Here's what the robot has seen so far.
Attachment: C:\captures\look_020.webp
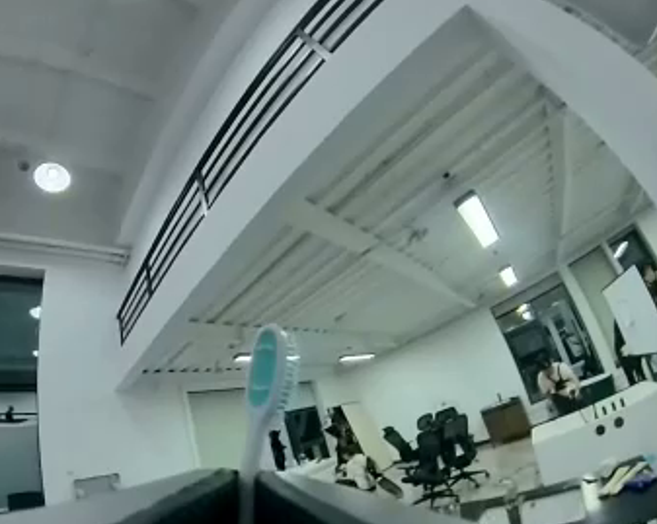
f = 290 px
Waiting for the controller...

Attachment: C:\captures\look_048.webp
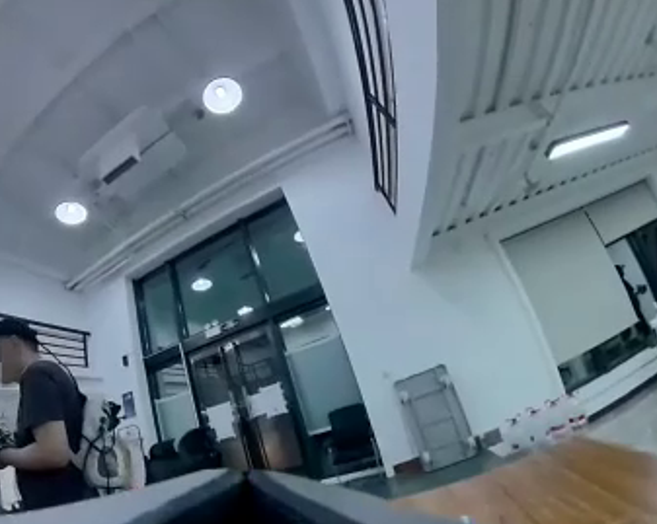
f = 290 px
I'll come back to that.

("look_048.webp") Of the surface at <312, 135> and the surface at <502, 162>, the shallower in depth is the surface at <502, 162>.
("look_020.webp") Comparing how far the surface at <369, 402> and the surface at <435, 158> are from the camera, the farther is the surface at <369, 402>.
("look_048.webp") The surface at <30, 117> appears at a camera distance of 2.92 meters.
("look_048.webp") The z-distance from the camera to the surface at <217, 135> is 4.86 meters.
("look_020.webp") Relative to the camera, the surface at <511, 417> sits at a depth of 4.69 meters.
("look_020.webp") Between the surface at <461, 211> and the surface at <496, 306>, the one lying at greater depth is the surface at <496, 306>.
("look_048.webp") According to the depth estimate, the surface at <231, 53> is 3.95 meters from the camera.
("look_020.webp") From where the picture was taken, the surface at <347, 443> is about 5.10 meters away.
